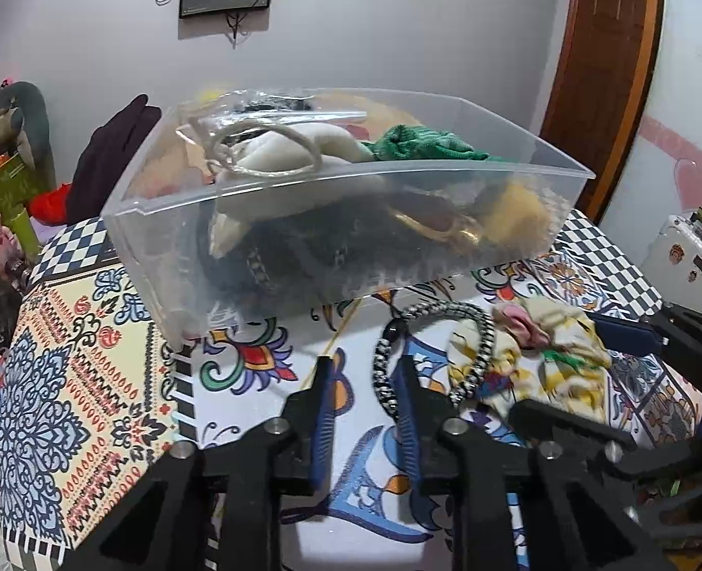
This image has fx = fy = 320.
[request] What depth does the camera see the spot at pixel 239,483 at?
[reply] 5.7 centimetres.
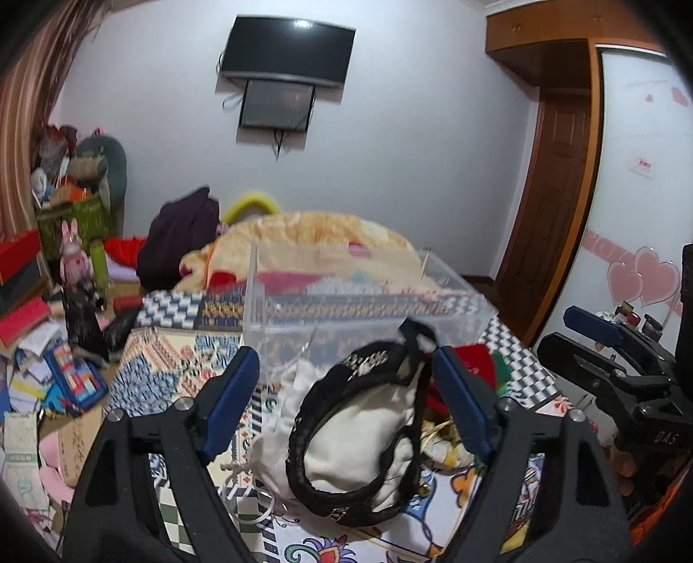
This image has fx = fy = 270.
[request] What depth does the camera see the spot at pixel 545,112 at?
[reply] 150.9 centimetres.
